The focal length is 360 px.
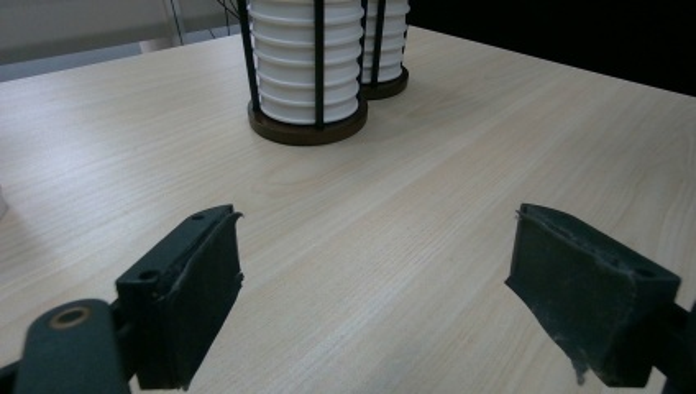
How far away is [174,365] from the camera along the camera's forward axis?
66mm

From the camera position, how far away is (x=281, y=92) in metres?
0.27

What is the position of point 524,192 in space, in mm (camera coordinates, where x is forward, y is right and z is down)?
(249, 124, -3)

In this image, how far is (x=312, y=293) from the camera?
179 mm

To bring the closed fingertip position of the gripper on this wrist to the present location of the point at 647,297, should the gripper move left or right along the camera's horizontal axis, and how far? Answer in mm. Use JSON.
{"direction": "right", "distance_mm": 44}

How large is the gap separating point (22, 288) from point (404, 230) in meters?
0.20

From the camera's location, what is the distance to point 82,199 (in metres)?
0.23

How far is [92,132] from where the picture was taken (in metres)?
0.30

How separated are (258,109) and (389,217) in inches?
6.09

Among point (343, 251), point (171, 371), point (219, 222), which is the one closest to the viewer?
point (171, 371)

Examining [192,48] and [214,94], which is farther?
[192,48]

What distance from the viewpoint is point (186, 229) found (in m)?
0.08

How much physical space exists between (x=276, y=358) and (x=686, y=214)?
0.906 feet

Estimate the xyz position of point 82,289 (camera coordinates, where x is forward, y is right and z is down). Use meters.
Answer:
(0.176, -0.132, 0.046)

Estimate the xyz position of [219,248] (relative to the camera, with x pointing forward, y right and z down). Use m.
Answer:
(0.084, -0.030, 0.012)

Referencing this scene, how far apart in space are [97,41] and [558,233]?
1880mm

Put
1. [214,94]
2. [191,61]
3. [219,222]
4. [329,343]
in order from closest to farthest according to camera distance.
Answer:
[219,222] < [329,343] < [214,94] < [191,61]

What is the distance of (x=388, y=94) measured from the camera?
0.36 m

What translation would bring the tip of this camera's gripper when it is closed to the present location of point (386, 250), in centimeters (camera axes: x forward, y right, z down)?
(9.0, 1.2, 2.3)

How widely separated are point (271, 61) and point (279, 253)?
0.477 ft

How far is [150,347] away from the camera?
64 mm

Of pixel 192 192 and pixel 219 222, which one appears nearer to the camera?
pixel 219 222

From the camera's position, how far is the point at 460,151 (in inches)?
11.35

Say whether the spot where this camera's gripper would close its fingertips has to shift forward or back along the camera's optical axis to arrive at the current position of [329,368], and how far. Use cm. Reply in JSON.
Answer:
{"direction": "forward", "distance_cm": 3.6}

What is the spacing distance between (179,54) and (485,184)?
1.338 ft

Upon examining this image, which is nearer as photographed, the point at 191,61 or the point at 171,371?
the point at 171,371

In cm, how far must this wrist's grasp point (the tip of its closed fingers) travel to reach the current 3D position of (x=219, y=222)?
4.9
